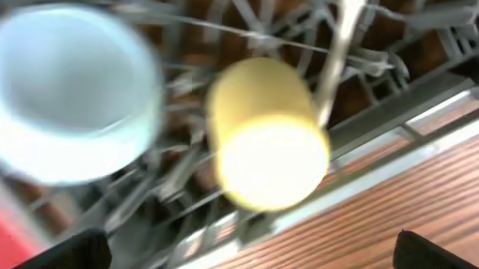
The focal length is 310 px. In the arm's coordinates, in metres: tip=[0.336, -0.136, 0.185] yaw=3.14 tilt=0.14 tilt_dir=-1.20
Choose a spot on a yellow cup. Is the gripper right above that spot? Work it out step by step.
Yellow cup: pixel (269, 143)
Spot straight below the gripper: (256, 161)
Offset right in the picture ~ 0.007 m
Offset up in the picture ~ 0.010 m
Picture right, in the arm's axes = (cos(yaw), sin(yaw)) = (cos(3.14), sin(3.14)) = (-1.000, 0.002)
Picture up, in the arm's axes = (-sin(yaw), cos(yaw)) = (-0.002, -1.000)
Move = offset right * picture right + offset up * picture up = 0.007 * (-1.000, 0.002) + 0.010 * (-0.002, -1.000) = (-0.007, -0.010) m
Target = tip + move = (0.336, -0.136) + (-0.007, -0.010) = (0.329, -0.146) m
Length of the move = sqrt((-0.007)**2 + (-0.010)**2) = 0.012 m
Lined up (within 0.02 m)? 0.012 < 0.02, so yes
